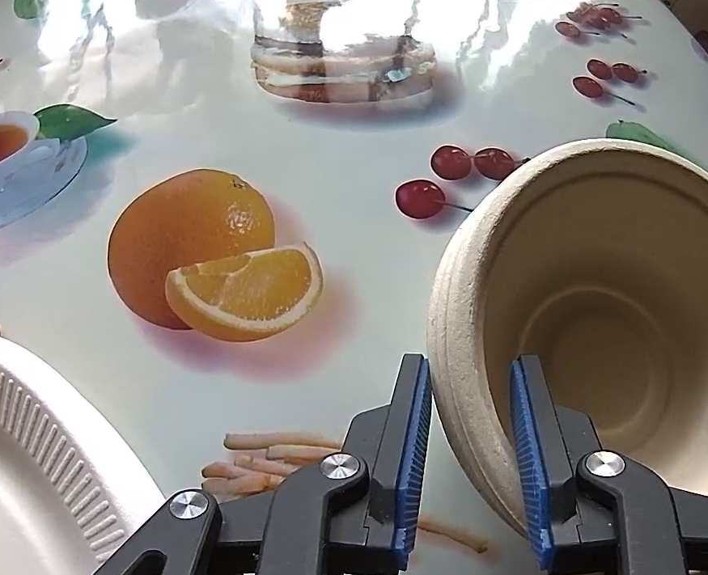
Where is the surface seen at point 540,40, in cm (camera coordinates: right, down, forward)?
(10.7, -14.9, 25.7)

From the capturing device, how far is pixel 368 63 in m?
0.23

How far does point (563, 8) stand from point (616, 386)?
0.862ft

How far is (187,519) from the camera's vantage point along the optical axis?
0.07 m

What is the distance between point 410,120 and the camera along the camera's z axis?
0.21 metres

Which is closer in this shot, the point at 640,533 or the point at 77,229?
the point at 640,533

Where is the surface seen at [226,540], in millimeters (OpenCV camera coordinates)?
(-23, 41, 73)

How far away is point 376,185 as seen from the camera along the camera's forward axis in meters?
0.20

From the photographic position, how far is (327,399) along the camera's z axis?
0.519 feet

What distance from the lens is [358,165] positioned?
0.652 ft

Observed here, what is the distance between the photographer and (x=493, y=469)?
0.321ft

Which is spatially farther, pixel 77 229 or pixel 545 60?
pixel 545 60

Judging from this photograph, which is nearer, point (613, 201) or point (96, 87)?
point (613, 201)

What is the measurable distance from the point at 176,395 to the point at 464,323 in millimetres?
97

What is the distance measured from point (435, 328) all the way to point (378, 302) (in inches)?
2.54

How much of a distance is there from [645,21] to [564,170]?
10.61 inches

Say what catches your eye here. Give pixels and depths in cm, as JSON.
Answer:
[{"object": "tan pulp bowl", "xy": [619, 299], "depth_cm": 16.0}]

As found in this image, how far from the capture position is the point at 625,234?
150 millimetres
